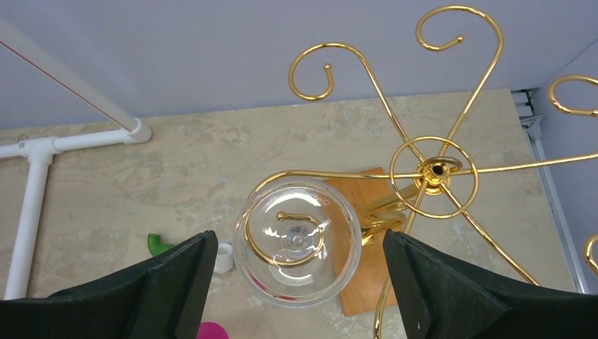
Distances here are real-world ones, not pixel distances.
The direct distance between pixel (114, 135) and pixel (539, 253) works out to 75.3 centimetres.
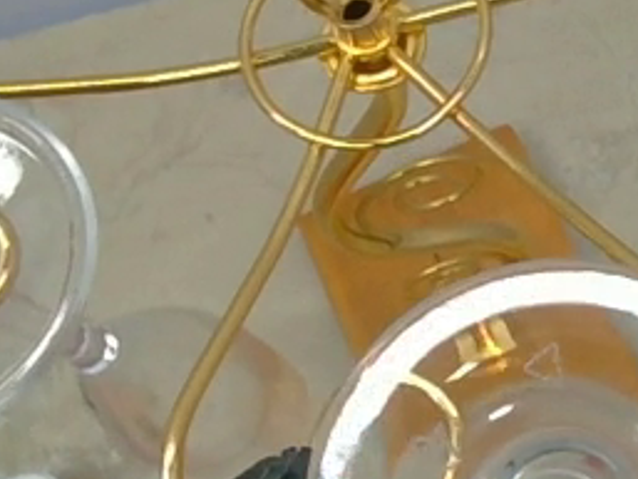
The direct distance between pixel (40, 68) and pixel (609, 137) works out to 32.2 centimetres.
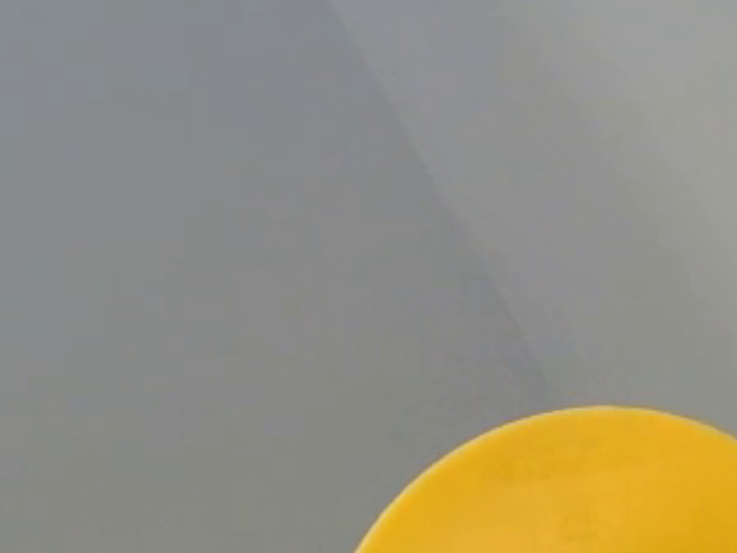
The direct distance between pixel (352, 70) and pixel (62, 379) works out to 21.0 centimetres.
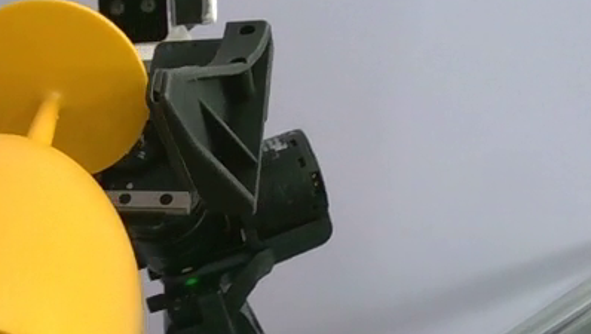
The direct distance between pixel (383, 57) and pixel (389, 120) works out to 6.6 centimetres.
